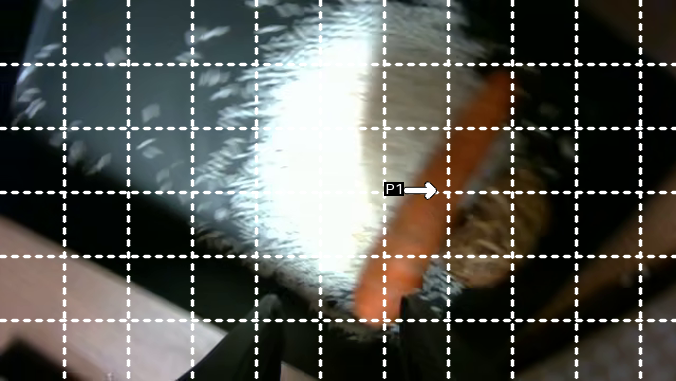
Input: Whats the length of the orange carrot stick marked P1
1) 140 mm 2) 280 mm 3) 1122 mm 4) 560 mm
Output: 1
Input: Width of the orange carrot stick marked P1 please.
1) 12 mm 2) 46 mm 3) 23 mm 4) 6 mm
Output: 3
